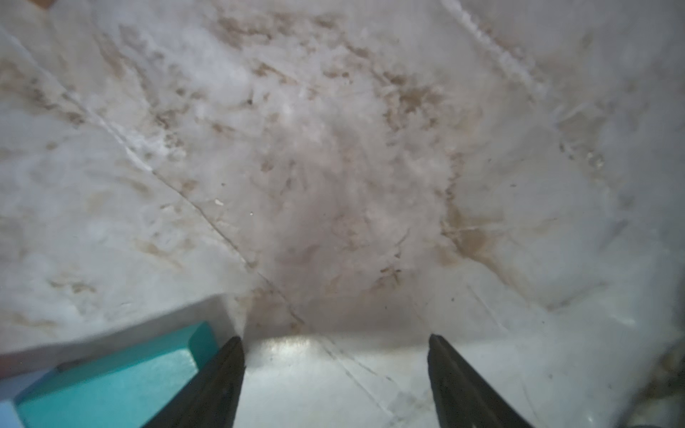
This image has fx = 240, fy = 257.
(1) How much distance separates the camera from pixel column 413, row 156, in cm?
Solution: About 9.6 centimeters from the camera.
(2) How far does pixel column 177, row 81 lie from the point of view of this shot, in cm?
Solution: Maybe 8.5 centimeters.
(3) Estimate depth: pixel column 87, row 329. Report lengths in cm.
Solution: About 9.4 centimeters from the camera.
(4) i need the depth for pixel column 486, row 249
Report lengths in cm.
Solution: Roughly 10.3 centimeters.
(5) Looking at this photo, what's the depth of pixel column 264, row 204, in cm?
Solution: 9.3 centimeters, roughly.
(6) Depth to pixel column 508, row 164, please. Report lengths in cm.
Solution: The depth is 9.9 centimeters.
